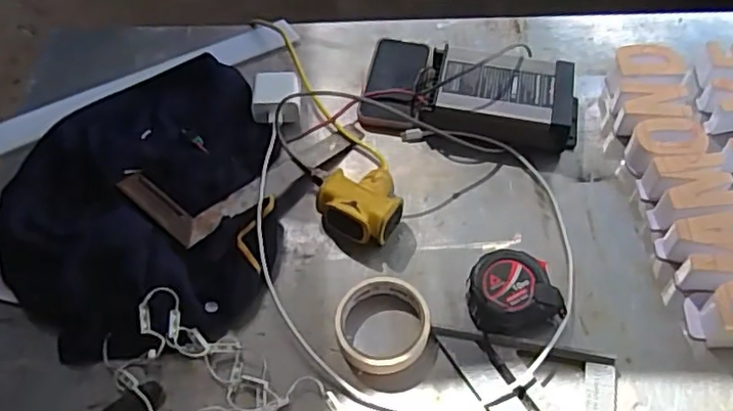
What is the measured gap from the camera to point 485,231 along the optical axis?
0.69m

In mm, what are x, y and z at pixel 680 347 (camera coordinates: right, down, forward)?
(319, 144, 613)

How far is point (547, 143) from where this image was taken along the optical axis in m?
0.75

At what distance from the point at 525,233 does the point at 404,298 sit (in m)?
0.15

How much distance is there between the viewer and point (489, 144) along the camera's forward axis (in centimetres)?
75.1

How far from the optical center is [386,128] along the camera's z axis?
77.7 centimetres

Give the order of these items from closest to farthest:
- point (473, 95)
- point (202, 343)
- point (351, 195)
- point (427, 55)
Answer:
point (202, 343)
point (351, 195)
point (473, 95)
point (427, 55)

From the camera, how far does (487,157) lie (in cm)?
74.7

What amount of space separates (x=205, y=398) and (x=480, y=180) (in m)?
0.37

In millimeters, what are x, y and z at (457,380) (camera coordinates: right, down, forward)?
(87, 166, 597)

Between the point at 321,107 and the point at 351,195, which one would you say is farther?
the point at 321,107

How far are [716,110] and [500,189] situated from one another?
12.34 inches

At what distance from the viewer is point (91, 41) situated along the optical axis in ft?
3.02

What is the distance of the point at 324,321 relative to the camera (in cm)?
64.0

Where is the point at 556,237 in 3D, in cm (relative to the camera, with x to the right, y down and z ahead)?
(21.2, 3.6, 68.6)

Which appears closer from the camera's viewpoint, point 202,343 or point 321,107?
point 202,343

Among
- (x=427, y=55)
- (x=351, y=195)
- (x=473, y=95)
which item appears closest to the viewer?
(x=351, y=195)

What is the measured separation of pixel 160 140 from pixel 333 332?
30.1 cm

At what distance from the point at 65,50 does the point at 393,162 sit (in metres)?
0.50

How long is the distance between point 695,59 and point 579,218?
12.99 inches

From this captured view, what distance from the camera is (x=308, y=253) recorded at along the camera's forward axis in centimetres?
68.8

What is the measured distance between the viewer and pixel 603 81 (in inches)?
32.58

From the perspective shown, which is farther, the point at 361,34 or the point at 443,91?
the point at 361,34
